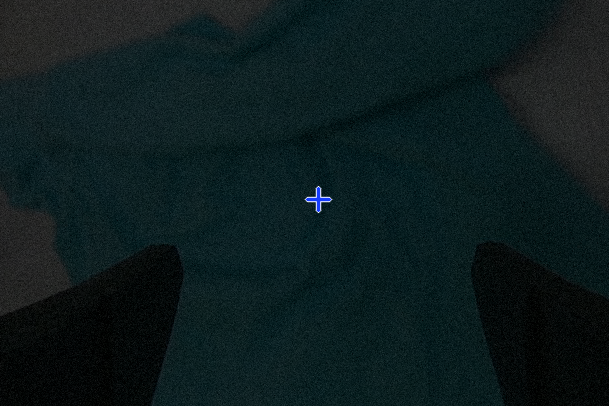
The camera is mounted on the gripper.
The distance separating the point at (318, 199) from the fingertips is 139 mm.
